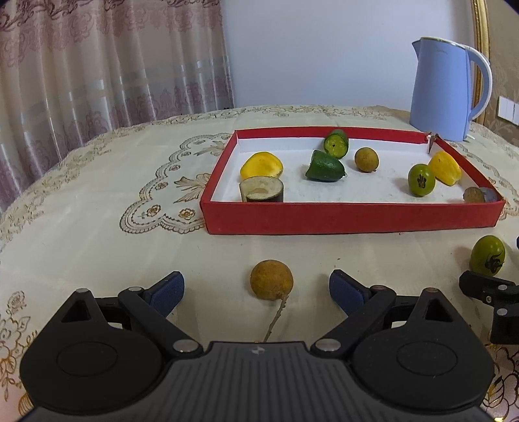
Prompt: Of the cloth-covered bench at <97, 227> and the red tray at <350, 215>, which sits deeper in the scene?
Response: the cloth-covered bench

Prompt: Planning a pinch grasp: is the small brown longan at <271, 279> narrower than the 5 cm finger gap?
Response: yes

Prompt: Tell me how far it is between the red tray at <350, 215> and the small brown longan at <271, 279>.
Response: 8.3 cm

